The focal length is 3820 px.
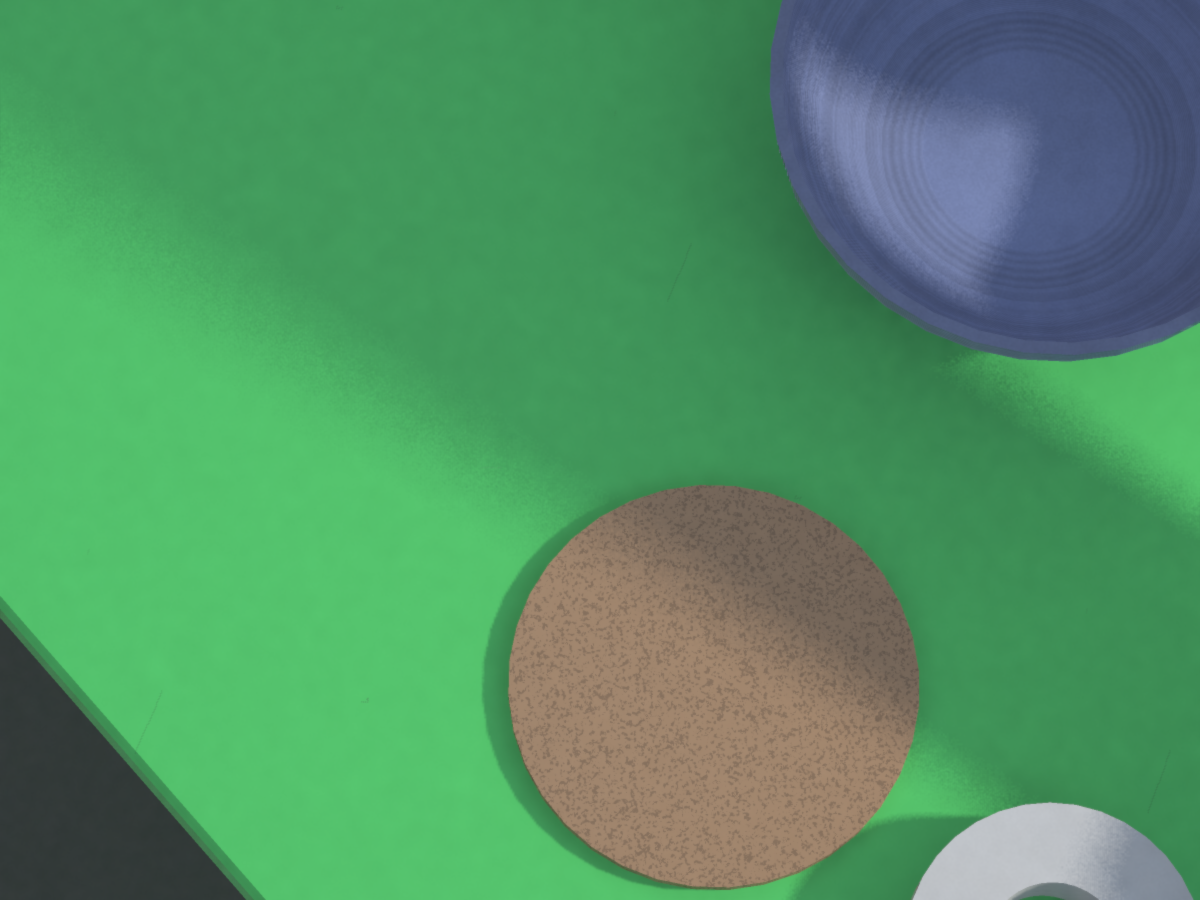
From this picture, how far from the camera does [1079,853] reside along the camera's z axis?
34.99 inches

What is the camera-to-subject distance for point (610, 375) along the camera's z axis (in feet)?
3.08

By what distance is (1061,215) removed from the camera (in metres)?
0.95

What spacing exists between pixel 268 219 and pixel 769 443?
0.14 meters

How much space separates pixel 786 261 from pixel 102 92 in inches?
6.94

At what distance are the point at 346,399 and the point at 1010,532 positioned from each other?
0.17 m

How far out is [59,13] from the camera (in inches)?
37.87

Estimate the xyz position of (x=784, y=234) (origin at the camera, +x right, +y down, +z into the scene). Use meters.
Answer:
(0.046, -0.054, 0.949)

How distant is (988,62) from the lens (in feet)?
3.15

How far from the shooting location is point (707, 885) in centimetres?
90.0

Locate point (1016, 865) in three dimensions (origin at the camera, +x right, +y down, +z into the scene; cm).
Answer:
(9.7, 9.7, 88.8)

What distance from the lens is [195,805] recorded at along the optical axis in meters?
0.91

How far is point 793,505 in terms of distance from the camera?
926 mm

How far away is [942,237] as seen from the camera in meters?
0.94

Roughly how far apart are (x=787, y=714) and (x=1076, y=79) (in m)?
0.18

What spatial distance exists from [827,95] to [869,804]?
0.17 metres

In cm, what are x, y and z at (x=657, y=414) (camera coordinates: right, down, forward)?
(1.4, -0.9, 93.6)

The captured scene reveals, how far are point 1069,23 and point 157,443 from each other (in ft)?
0.82
